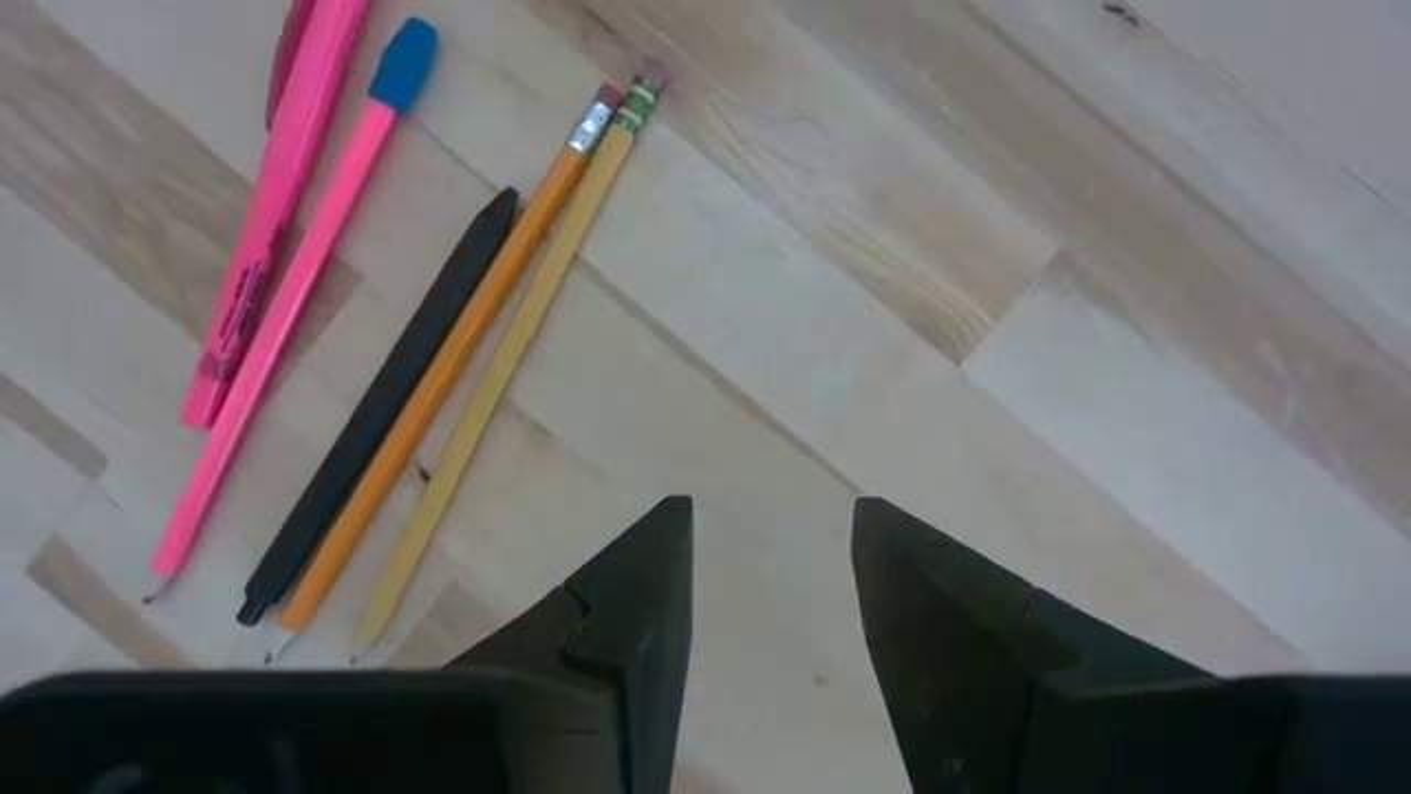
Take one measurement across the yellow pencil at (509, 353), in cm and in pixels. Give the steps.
True size ~ 19.2 cm
Opposite edges: (353, 655), (658, 65)
Size in pixels = sqrt((658 - 353)**2 + (655 - 65)**2) = 664 px
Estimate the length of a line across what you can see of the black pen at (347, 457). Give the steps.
True size ~ 14.8 cm
Opposite edges: (244, 625), (514, 190)
Size in pixels = sqrt((514 - 244)**2 + (625 - 190)**2) = 512 px
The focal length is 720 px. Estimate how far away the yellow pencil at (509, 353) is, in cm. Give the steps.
Depth = focal length * true size / size in pixels = 720 * 19.2 / 664 = 20.8 cm
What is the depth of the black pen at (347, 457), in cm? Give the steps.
Depth = focal length * true size / size in pixels = 720 * 14.8 / 512 = 20.8 cm
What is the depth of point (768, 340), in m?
0.202
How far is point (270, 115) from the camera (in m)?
0.197
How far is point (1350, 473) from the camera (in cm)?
20.0
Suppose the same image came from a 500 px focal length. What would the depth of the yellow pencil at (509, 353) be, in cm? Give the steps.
Depth = focal length * true size / size in pixels = 500 * 19.2 / 664 = 14.5 cm
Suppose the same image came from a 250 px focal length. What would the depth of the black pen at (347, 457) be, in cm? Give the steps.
Depth = focal length * true size / size in pixels = 250 * 14.8 / 512 = 7.2 cm
